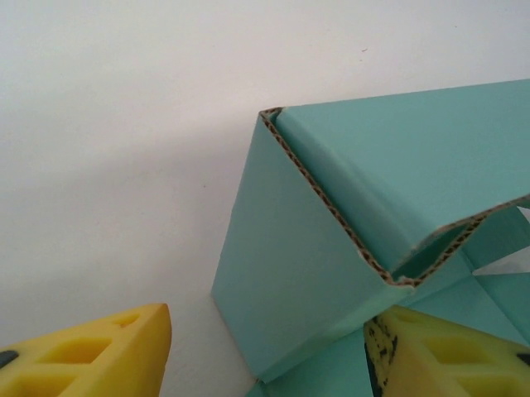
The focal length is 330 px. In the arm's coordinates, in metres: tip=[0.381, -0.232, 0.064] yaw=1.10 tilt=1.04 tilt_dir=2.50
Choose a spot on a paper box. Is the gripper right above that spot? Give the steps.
Paper box: pixel (289, 274)
Spot straight below the gripper: (268, 318)
Gap right in the picture ≈ -0.001 m
Gap up in the picture ≈ 0.005 m
Picture right, in the arm's axes = (cos(yaw), sin(yaw)) = (cos(1.10), sin(1.10)) = (0.454, 0.891)
Picture up, in the arm's axes = (-sin(yaw), cos(yaw)) = (-0.891, 0.454)
Move = gap right × picture right + gap up × picture up = -0.001 × (0.454, 0.891) + 0.005 × (-0.891, 0.454) = (-0.005, 0.001) m
New position = tip + move = (0.381, -0.232) + (-0.005, 0.001) = (0.376, -0.231) m
Length of the move = √((-0.005)² + 0.001²) = 0.005 m
Lined up (within 0.02 m)? 0.005 < 0.02, so yes
